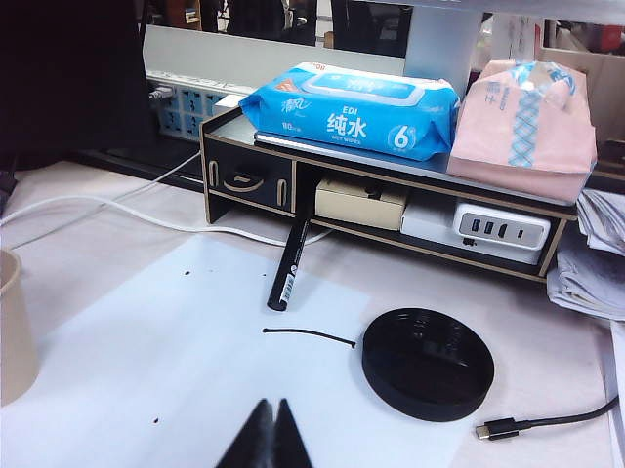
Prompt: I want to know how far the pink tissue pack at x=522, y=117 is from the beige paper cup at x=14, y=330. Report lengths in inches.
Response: 15.9 inches

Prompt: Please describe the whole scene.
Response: A desk holds a large white sheet with a black marker, a short black line and a round black object near it. Behind them is a low shelf carrying a blue pack of wipes and a pink pack, with small boxes and a white device with ports underneath. A pale cup is at the left edge, and a cable plug and a stack of papers are on the right.

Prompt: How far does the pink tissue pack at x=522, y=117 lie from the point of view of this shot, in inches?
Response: 14.4 inches

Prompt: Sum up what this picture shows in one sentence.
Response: It shows a cluttered desk seen from a gripper camera, with assorted small items around a white sheet and a low shelf at the back.

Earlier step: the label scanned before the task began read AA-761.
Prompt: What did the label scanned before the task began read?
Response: The scanned label read AA-761.

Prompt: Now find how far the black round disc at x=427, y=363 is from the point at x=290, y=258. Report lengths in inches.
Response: 5.9 inches

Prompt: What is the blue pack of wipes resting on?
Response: The low desk shelf

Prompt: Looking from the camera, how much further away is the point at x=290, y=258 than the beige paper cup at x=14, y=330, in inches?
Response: 5.1 inches

